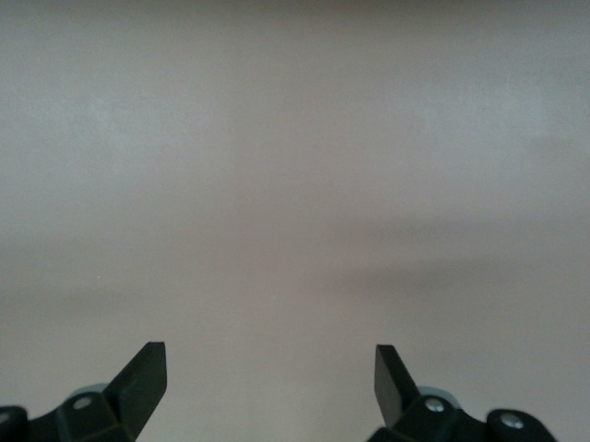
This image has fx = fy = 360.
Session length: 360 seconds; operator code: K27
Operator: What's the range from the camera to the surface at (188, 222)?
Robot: about 55.7 centimeters
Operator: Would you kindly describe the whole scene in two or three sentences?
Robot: The photo shows a smooth, pale greyish-beige surface with soft light patches and faint shadows. Two dark gripper fingers reach in from the bottom left and bottom right corners. Nothing is held between them.
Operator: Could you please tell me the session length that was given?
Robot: The session length is 360 seconds.
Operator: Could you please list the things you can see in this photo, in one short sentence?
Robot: I can see two black gripper fingers with metal screws and a plain, pale surface.
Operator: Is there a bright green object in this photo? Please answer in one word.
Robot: No
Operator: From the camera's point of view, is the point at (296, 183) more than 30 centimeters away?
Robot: yes
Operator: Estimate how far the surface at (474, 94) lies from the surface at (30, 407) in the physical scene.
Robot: about 88.3 centimeters
